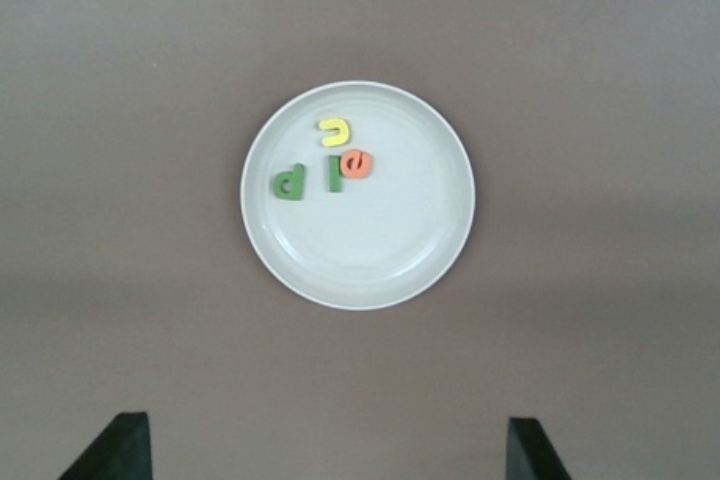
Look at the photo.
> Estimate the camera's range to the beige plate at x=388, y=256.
about 54.5 centimeters
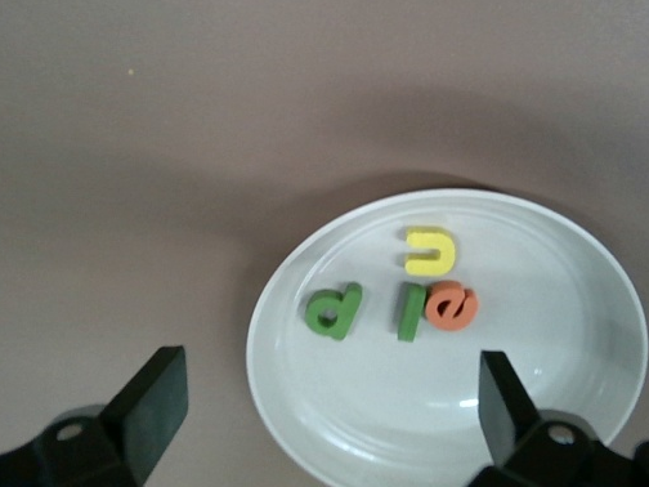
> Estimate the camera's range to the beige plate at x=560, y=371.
about 26.6 centimeters
